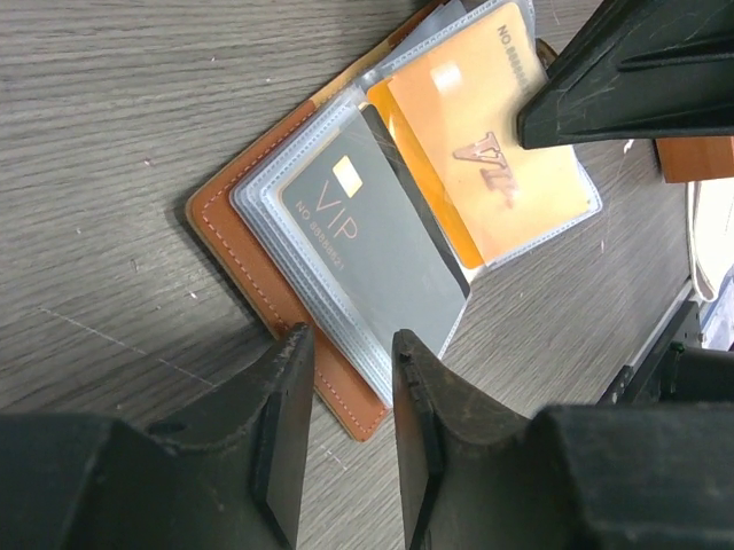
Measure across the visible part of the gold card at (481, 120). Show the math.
Physical size ≈ 7.9 cm
Edges: (439, 45), (546, 233)
Apparent size = √((546 − 439)² + (233 − 45)²) = 216 px
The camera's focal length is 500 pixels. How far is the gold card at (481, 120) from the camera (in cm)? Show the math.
Distance = focal length × physical size / apparent size = 500 × 7.9 / 216 = 18.3 cm
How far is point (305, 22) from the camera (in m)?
0.156
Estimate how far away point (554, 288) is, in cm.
27.9
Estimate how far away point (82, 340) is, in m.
0.114
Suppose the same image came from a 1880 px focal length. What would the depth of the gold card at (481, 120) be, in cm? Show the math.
Distance = focal length × physical size / apparent size = 1880 × 7.9 / 216 = 68.8 cm
